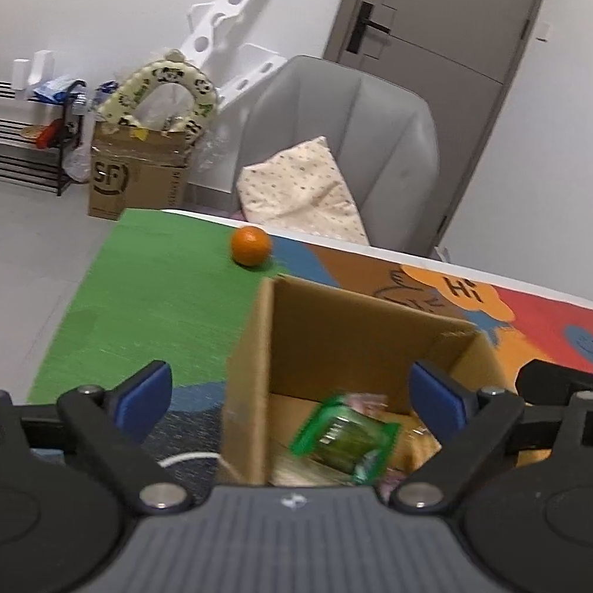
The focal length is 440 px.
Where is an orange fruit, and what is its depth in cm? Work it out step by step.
Position in the image: (251, 247)
Edges: (250, 226), (250, 270)
Apparent size = 270 - 226 = 44 px
Real size ≈ 4.5 cm
Distance = focal length × real size / apparent size = 440 × 4.5 / 44 = 45.0 cm
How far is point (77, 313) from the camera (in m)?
0.324
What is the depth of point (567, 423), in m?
0.076
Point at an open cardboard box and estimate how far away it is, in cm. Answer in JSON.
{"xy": [326, 335], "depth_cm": 28.4}
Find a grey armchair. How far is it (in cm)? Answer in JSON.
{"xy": [344, 135], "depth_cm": 106.1}
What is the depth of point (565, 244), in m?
1.313
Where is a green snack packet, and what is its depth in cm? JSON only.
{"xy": [347, 438], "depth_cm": 23.3}
